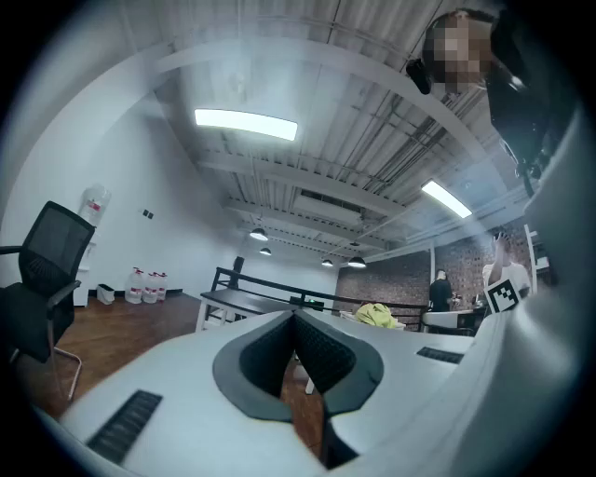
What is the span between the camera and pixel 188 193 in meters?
2.497

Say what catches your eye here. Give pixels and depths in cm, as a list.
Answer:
- table (233, 300): 121.2 cm
- cloth (378, 315): 138.8 cm

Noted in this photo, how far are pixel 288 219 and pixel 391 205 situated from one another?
276.9 cm

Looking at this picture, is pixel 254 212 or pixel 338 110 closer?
pixel 338 110

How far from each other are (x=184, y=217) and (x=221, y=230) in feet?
5.961

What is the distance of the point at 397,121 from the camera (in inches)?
47.57

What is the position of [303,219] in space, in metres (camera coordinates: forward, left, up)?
(4.259, -0.150, 0.570)

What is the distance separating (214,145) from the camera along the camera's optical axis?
2162 mm

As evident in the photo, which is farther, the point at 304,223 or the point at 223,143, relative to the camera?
the point at 304,223

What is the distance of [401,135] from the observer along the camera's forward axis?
1348 millimetres

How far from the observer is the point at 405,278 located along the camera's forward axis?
336.8cm

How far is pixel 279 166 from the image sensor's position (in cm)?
240.4

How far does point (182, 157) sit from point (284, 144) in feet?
6.409

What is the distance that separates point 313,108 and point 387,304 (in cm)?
342.4

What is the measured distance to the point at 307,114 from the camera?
1464mm

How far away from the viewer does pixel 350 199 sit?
8.220ft

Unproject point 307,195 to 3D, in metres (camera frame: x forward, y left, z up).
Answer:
(2.763, -0.193, 0.866)

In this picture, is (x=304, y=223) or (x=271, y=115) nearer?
(x=271, y=115)
